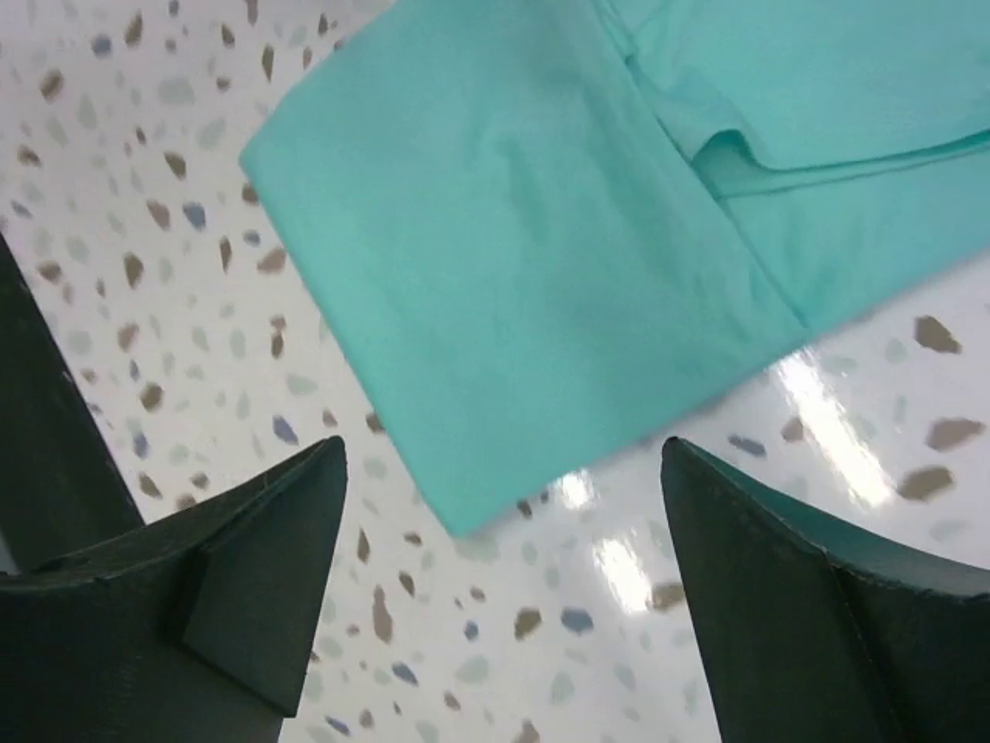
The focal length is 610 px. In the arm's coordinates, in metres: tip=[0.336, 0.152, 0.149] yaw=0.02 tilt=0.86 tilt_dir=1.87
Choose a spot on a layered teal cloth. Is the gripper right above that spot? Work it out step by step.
Layered teal cloth: pixel (562, 215)
Where the gripper would land: (597, 400)
Error right in the image ≈ -0.016 m
Error up in the image ≈ 0.085 m
Image right, in the arm's axes = (cos(yaw), sin(yaw)) = (cos(0.02), sin(0.02)) = (1.000, 0.020)
Image up, in the arm's axes = (-sin(yaw), cos(yaw)) = (-0.020, 1.000)
Move = error right × image right + error up × image up = -0.016 × (1.000, 0.020) + 0.085 × (-0.020, 1.000) = (-0.018, 0.085) m
Target = tip + move = (0.336, 0.152) + (-0.018, 0.085) = (0.318, 0.237) m
Length of the move = √((-0.018)² + 0.085²) = 0.087 m
Lined up (within 0.02 m)? 0.087 ≥ 0.02, so no
